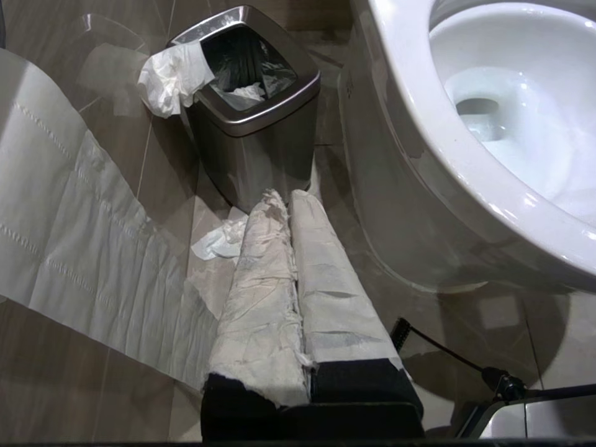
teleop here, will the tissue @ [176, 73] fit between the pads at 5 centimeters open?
no
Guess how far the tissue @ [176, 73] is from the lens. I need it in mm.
It's about 585 millimeters away.
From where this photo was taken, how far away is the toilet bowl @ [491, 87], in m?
The camera is 0.591 meters from the toilet bowl @ [491, 87].
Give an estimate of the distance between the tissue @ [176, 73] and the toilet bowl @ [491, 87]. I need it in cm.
I get 46.5 centimeters.
